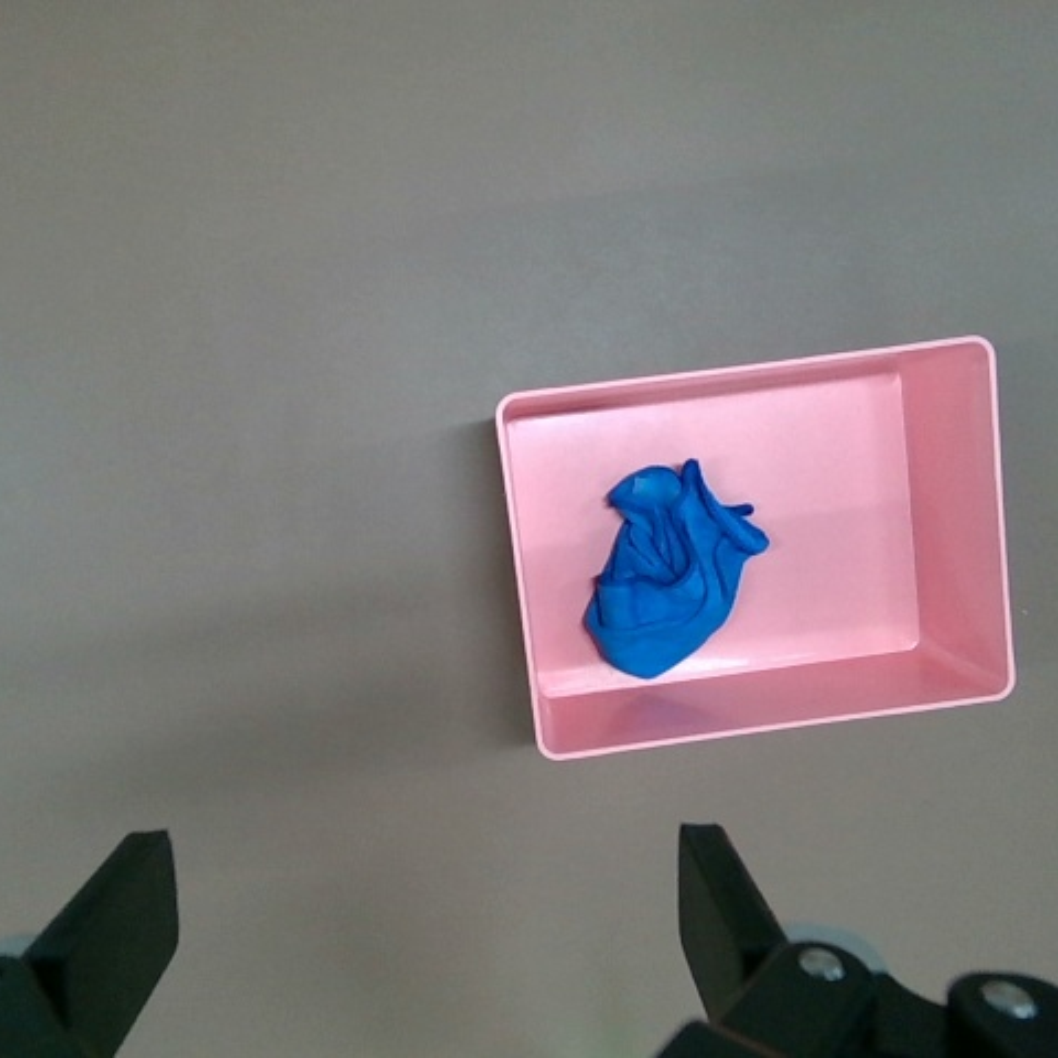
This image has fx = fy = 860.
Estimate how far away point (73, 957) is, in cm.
11.5
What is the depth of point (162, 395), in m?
0.63
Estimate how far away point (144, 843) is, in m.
0.14
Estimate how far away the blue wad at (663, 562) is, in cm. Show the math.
Real size: about 14.8 cm
Edge pixels: (608, 662), (706, 487)
Apparent size = sqrt((706 - 608)^2 + (662 - 487)^2) = 201 px
Depth = focal length * real size / apparent size = 860 * 14.8 / 201 = 63.3 cm
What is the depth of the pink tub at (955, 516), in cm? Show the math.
Real size: about 33.1 cm
Edge pixels: (517, 579), (1004, 518)
Apparent size = sqrt((1004 - 517)^2 + (579 - 518)^2) = 491 px
Depth = focal length * real size / apparent size = 860 * 33.1 / 491 = 58.0 cm
